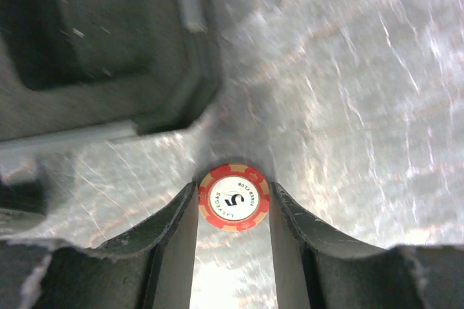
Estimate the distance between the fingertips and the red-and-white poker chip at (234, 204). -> Distance is 0.7 cm.
